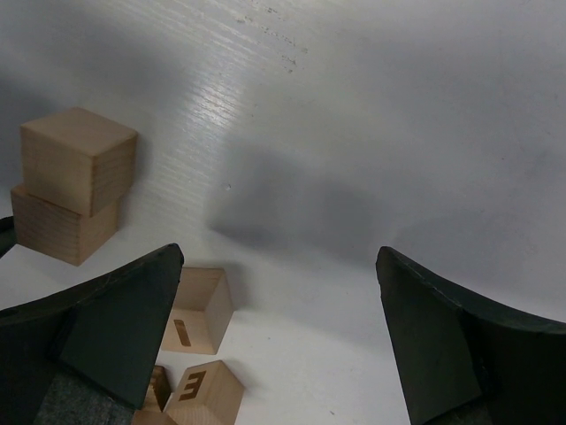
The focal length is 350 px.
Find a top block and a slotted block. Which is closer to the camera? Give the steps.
Top block: pixel (77, 152), depth ≈ 12.5 cm
Slotted block: pixel (201, 312), depth ≈ 15.5 cm
Compare the depths: 12.5 < 15.5
Closer: top block
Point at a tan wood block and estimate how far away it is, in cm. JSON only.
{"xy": [65, 235], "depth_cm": 14.5}
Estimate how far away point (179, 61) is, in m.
0.131
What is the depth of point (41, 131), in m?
0.125
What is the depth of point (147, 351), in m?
0.118
